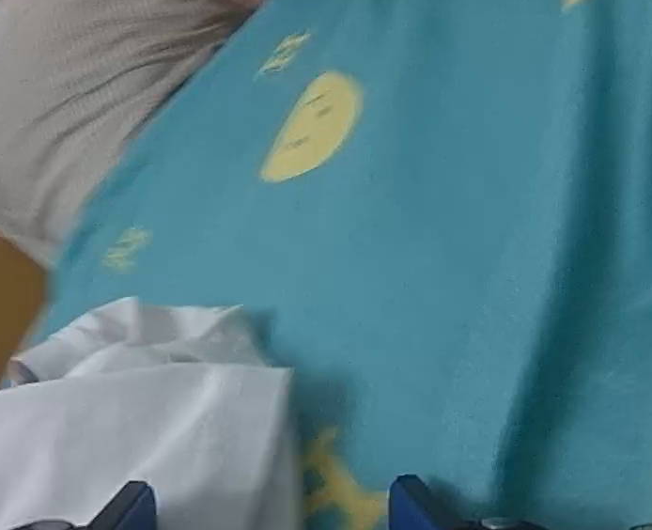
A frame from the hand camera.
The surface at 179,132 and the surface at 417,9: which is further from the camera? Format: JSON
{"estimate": "surface at 179,132"}

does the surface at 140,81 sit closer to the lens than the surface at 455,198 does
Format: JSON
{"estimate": false}

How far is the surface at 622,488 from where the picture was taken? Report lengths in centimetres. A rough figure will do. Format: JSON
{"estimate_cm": 13}

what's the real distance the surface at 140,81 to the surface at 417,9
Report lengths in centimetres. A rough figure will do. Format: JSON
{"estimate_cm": 38}

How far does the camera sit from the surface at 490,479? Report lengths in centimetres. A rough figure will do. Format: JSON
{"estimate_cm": 15}

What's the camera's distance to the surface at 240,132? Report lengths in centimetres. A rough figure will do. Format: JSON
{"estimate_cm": 47}

